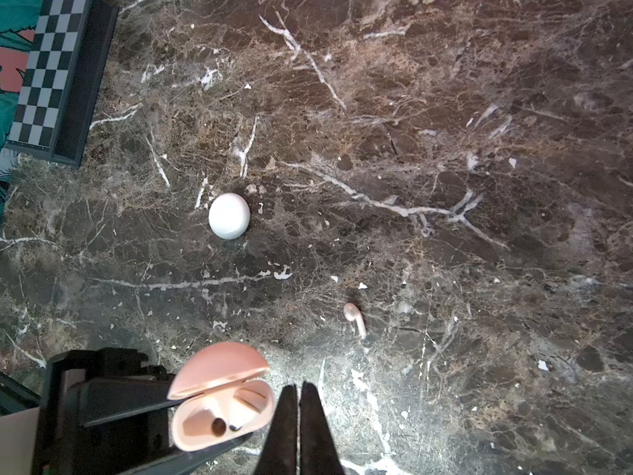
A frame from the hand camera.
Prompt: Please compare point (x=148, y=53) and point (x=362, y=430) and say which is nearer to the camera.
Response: point (x=362, y=430)

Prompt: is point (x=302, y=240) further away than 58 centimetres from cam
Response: no

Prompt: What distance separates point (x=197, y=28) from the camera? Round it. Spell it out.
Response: thirty-six centimetres

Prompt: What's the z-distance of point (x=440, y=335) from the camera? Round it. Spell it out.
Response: twenty-four centimetres

